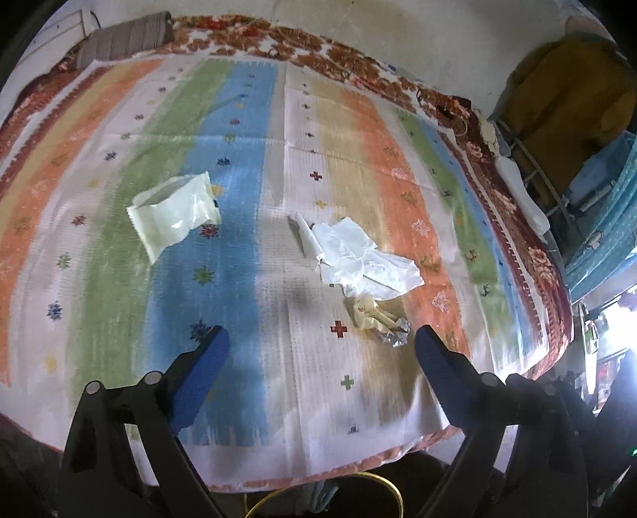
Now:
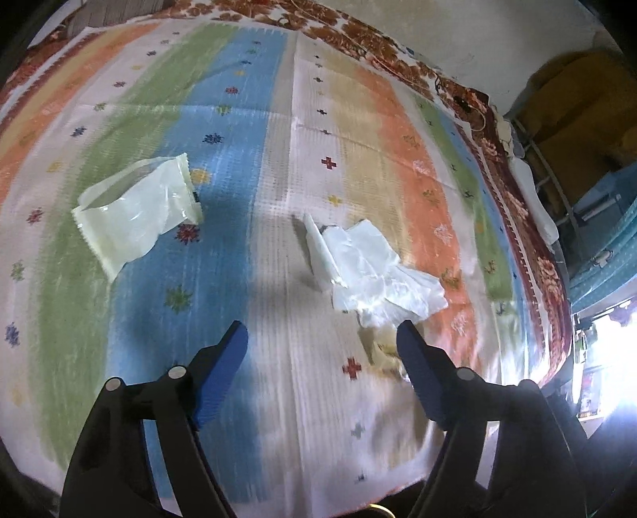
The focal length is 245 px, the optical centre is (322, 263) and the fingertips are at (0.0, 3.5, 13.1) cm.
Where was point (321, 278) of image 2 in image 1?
[311, 260]
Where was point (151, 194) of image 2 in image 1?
[185, 199]
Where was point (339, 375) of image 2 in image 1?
[328, 333]
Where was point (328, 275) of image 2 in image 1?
[317, 257]
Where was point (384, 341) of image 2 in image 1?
[363, 305]
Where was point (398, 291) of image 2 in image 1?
[375, 270]
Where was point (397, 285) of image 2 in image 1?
[375, 265]
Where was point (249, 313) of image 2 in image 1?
[257, 286]
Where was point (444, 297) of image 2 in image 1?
[421, 277]
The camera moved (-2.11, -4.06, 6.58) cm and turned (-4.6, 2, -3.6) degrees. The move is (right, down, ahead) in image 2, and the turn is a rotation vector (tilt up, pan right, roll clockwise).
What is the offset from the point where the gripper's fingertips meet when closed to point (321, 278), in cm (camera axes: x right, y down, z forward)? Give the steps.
Match in image 1: (311, 260)
Lens distortion: small
Without the rotation = (311, 260) rotated by (4.6, -2, 3.6) degrees = (303, 239)
Parallax in y = 239 − 278 = -39 px
Pixels from centre = 239 − 263 = -24 px
Depth = (focal length × move down − pixels from centre × move ahead) ÷ parallax = (245 × (-4.06) − (-24) × 6.58) ÷ (-39) = (-994.7 − (-157.92)) ÷ (-39) = -836.78 ÷ (-39) = 21.5 cm
Right of the camera = (x − centre x) × depth ÷ focal length = (321 − 322) × 21.5 ÷ 245 = -0.1 cm
Down from the camera = (y − centre y) × depth ÷ focal length = (278 − 263) × 21.5 ÷ 245 = 1.3 cm
From the fingertips = (right, down, depth) − fingertips = (-0.1, 1.3, 21.5) − (0.0, 3.5, 13.1) = (-0.1, -2.2, 8.4) cm
Would closing now pinch that exact spot? no
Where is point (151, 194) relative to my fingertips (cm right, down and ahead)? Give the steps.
Match in image 1: (185, 199)
Lens distortion: too large to triangulate
Depth ≈ 12.4 cm
Right of the camera ≈ -11.0 cm
Down from the camera ≈ -4.4 cm
From the fingertips = (right, down, depth) − fingertips = (-11.0, -4.4, 12.4) − (0.0, 3.5, 13.1) = (-11.0, -7.9, -0.7) cm
Would closing now pinch that exact spot? no
